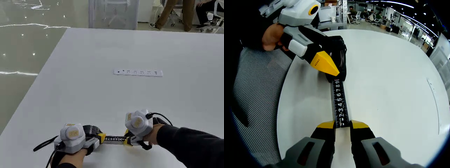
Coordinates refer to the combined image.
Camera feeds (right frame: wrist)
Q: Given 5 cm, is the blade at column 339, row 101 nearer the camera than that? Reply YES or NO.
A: NO
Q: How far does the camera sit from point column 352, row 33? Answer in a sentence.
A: Point column 352, row 33 sits 33.7 cm from the camera.
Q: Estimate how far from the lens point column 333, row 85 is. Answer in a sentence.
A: Along the camera's viewing axis, point column 333, row 85 is 14.7 cm out.
